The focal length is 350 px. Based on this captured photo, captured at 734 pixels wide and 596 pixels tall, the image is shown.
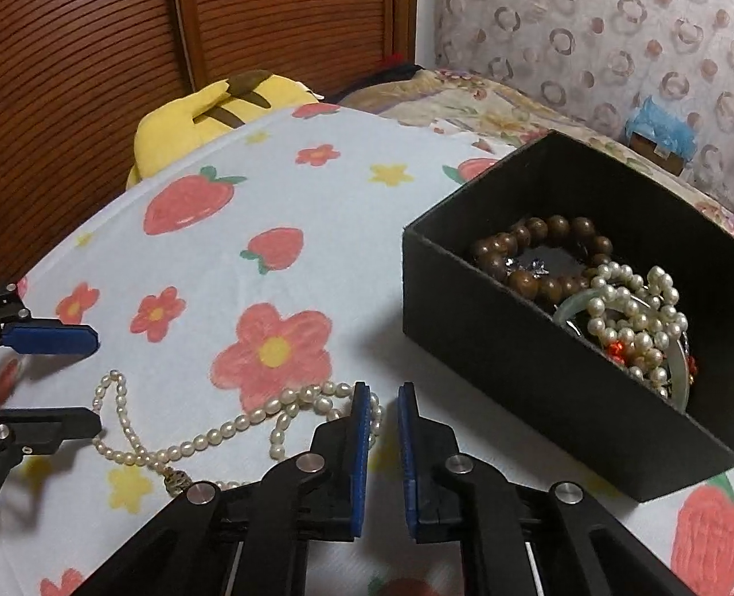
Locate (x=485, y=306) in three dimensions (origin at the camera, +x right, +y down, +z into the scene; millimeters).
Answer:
(34, 2, 97)

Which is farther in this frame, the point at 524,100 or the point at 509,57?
the point at 509,57

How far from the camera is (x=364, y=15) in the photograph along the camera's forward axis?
86.1 centimetres

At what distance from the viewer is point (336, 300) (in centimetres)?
16.2

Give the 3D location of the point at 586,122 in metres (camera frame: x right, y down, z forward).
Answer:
(1.169, -0.967, 1.466)

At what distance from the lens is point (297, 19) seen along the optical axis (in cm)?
71.6

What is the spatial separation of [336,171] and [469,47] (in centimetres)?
204.6

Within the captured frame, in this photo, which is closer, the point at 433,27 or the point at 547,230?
the point at 547,230

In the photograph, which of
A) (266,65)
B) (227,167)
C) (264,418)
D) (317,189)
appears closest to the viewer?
(264,418)

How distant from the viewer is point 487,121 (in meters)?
0.940

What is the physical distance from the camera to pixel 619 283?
0.428 ft

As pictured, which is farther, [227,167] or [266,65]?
[266,65]

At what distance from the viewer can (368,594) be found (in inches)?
3.31

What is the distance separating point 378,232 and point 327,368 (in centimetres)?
8.5

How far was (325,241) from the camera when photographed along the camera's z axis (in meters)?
0.189

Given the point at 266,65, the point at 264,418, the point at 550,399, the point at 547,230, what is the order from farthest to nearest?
the point at 266,65, the point at 547,230, the point at 264,418, the point at 550,399

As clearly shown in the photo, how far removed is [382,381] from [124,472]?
12.1cm

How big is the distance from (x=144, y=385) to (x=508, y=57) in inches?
84.45

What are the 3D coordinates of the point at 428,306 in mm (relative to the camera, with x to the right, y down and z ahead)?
(21, 3, 120)

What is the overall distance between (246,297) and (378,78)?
108.5 centimetres

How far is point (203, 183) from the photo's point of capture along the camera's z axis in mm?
245

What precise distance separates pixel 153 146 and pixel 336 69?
0.719 metres

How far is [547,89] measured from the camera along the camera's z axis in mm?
1495
